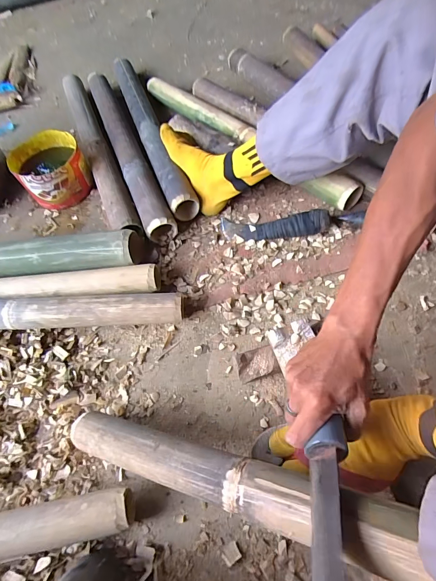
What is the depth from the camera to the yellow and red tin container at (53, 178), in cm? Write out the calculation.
Edges: (31, 136), (75, 205)
Actual size parallel to the image plane ≈ 18.8 cm
Size in pixels = √((75 − 31)² + (205 − 136)²) = 82 px
Focal length ≈ 330 px
Depth = focal length × actual size ÷ size in pixels = 330 × 18.8 ÷ 82 = 75.7 cm
